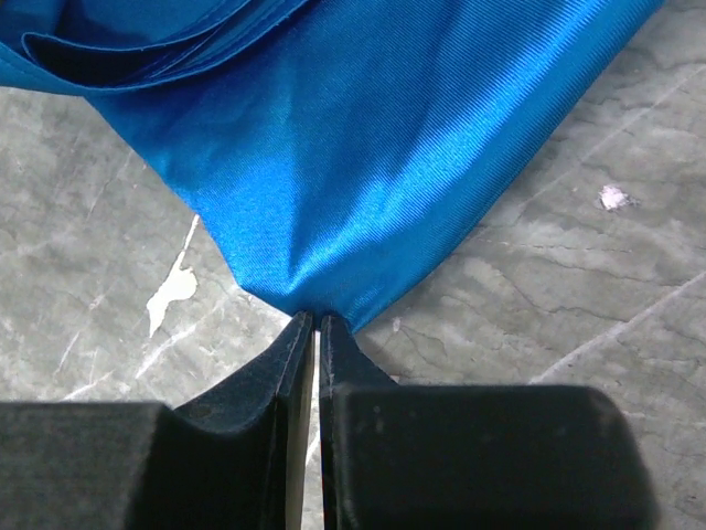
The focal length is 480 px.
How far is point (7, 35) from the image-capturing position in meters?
0.159

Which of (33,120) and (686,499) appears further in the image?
(33,120)

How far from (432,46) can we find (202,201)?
0.089 meters

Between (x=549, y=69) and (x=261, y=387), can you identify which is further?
(x=549, y=69)

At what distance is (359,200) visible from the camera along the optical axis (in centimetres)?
14.4

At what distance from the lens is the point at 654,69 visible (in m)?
0.119

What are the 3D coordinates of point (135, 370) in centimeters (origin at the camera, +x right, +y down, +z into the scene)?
(-9.0, 4.3, 19.4)

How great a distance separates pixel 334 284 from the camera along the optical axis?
5.73 inches

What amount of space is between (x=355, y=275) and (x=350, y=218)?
0.017m

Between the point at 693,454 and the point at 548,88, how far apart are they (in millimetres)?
99

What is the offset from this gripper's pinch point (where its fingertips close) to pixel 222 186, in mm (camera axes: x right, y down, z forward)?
(-34, -45, 13)

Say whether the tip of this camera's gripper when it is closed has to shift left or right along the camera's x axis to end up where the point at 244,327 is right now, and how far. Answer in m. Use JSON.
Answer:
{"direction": "left", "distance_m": 0.029}

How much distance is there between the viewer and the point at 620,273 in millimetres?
126

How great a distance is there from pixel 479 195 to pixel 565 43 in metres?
0.042

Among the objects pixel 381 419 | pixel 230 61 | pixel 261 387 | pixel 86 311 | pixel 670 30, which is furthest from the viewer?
pixel 86 311

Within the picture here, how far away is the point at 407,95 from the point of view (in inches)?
5.43

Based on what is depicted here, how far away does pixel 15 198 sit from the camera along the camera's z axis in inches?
8.48

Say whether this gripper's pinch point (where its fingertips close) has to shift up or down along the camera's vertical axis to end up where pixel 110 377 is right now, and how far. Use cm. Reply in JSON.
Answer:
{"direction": "down", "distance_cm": 3.0}

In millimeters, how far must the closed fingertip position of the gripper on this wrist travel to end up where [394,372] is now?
28

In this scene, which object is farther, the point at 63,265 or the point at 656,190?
the point at 63,265

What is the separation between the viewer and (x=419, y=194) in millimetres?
135

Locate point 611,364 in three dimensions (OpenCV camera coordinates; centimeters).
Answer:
(6.8, 2.6, 12.8)

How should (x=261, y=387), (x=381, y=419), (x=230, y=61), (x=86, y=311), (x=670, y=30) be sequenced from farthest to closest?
(x=86, y=311)
(x=230, y=61)
(x=670, y=30)
(x=261, y=387)
(x=381, y=419)

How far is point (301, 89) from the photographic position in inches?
5.88

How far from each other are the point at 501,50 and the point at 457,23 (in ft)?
0.049

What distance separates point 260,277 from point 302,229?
0.020 meters

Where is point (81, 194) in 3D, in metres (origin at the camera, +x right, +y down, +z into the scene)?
(-0.116, -0.030, 0.199)
